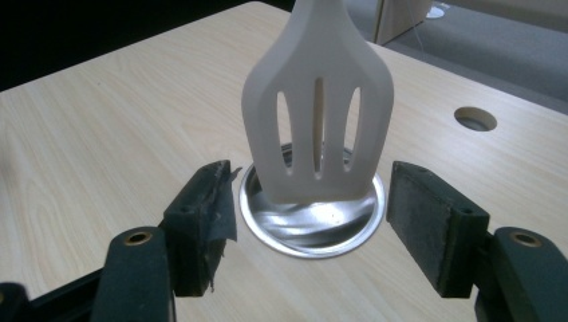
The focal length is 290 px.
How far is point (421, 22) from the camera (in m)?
2.286
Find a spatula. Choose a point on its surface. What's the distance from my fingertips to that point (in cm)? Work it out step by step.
Where the fingertips would meet: at (306, 177), depth ≈ 11.2 cm
Spatula: at (320, 63), depth ≈ 12.7 cm
Ahead = object depth − fingertip depth = 12.7 − 11.2 = 1.5 cm
Right of the fingertips ≈ 0.7 cm
Down from the fingertips ≈ -4.9 cm
Distance = √(ahead² + right² + down²) = √(1.5² + 0.7² + (-4.9)²) = 5.2 cm
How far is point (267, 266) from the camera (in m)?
0.253
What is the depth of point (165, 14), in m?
0.716
